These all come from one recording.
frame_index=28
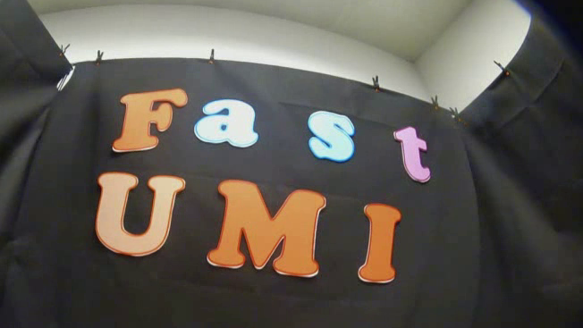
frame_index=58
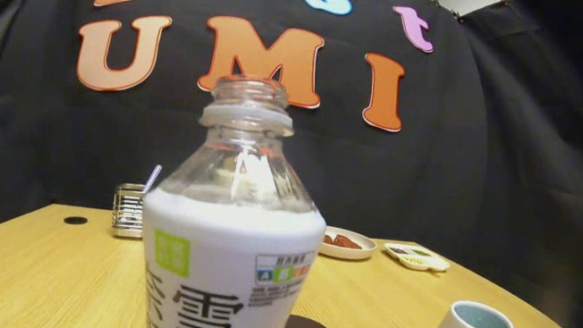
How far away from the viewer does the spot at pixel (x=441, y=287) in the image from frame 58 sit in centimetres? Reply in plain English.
The camera is separated from the spot at pixel (x=441, y=287) in the image from frame 58 by 48.5 centimeters.
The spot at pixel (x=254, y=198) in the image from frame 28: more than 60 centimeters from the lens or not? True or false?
True.
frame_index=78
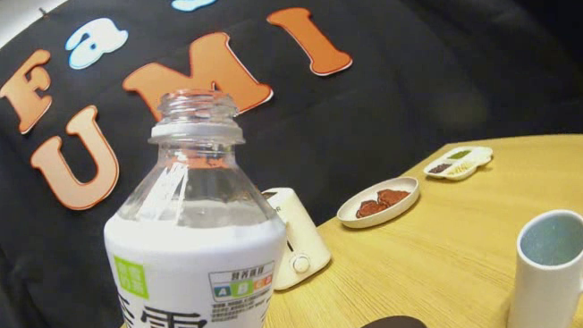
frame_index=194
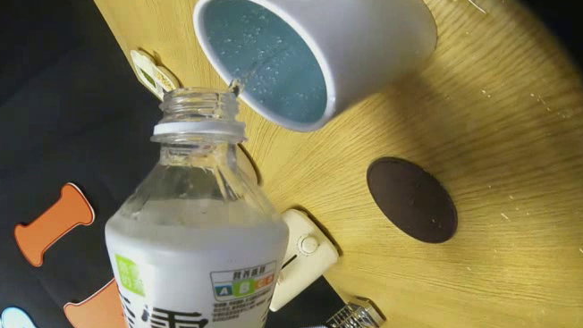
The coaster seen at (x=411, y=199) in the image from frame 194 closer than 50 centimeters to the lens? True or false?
True.
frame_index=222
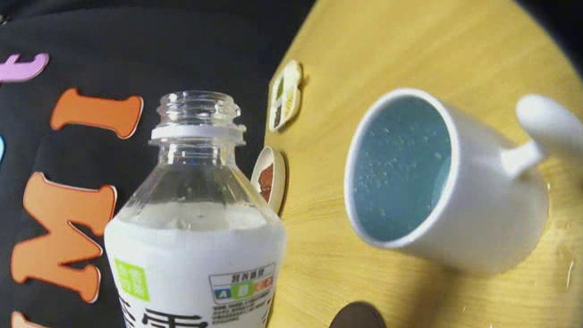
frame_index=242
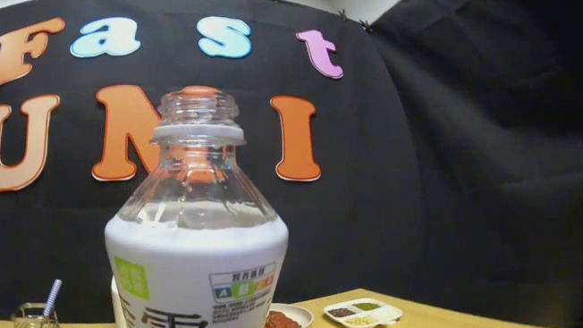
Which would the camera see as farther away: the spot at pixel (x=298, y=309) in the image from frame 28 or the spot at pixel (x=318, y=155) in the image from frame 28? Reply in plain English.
Between the spot at pixel (x=298, y=309) in the image from frame 28 and the spot at pixel (x=318, y=155) in the image from frame 28, the more distant from the lens is the spot at pixel (x=318, y=155) in the image from frame 28.
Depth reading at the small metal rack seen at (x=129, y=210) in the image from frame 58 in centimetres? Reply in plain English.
The small metal rack seen at (x=129, y=210) in the image from frame 58 sits 46.9 centimeters from the camera.
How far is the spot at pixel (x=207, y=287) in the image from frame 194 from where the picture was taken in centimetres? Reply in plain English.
The image puts the spot at pixel (x=207, y=287) in the image from frame 194 at a depth of 6.7 centimeters.
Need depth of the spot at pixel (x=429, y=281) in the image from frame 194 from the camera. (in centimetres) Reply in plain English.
The depth of the spot at pixel (x=429, y=281) in the image from frame 194 is 29.3 centimeters.
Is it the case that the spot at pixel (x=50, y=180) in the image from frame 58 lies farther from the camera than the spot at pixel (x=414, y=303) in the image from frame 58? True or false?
True.
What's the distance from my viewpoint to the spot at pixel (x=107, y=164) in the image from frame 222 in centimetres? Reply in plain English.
The spot at pixel (x=107, y=164) in the image from frame 222 is at a depth of 69.9 centimeters.
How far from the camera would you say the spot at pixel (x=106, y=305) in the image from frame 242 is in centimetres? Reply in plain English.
The camera's distance to the spot at pixel (x=106, y=305) in the image from frame 242 comes out to 52.4 centimeters.
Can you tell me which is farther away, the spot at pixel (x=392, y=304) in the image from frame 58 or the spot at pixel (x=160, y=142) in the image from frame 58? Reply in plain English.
Of the spot at pixel (x=392, y=304) in the image from frame 58 and the spot at pixel (x=160, y=142) in the image from frame 58, the more remote from the camera is the spot at pixel (x=160, y=142) in the image from frame 58.
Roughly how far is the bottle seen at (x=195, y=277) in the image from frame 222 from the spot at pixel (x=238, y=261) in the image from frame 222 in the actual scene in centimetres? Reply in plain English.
The straight-line distance between the bottle seen at (x=195, y=277) in the image from frame 222 and the spot at pixel (x=238, y=261) in the image from frame 222 is 1.2 centimeters.
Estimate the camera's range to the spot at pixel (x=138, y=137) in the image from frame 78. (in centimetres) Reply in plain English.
The scene depth at the spot at pixel (x=138, y=137) in the image from frame 78 is 74.5 centimeters.
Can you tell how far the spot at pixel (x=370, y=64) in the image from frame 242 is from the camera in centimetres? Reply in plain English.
The camera is separated from the spot at pixel (x=370, y=64) in the image from frame 242 by 134.0 centimeters.
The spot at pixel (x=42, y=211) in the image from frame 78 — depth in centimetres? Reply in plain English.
From where the picture was taken, the spot at pixel (x=42, y=211) in the image from frame 78 is about 66.4 centimeters away.
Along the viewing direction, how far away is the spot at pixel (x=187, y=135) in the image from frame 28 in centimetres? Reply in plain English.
The spot at pixel (x=187, y=135) in the image from frame 28 sits 102.0 centimeters from the camera.
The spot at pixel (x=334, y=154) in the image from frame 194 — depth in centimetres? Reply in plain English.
The camera's distance to the spot at pixel (x=334, y=154) in the image from frame 194 comes out to 30.9 centimeters.
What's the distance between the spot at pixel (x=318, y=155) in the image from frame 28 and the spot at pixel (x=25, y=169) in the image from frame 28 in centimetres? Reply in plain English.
The actual distance between the spot at pixel (x=318, y=155) in the image from frame 28 and the spot at pixel (x=25, y=169) in the image from frame 28 is close to 107.7 centimeters.
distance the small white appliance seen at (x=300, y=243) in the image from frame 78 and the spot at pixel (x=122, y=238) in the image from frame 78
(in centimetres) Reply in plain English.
The segment joining the small white appliance seen at (x=300, y=243) in the image from frame 78 and the spot at pixel (x=122, y=238) in the image from frame 78 has a length of 39.5 centimeters.
